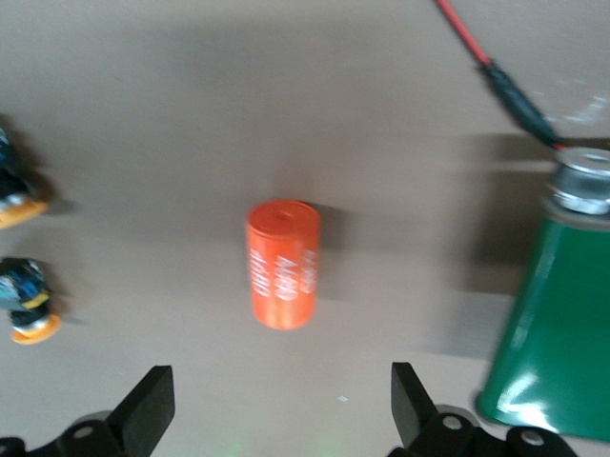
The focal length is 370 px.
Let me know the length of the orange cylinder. Roughly 91 millimeters at its longest.
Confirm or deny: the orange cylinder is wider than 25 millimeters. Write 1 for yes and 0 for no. 1
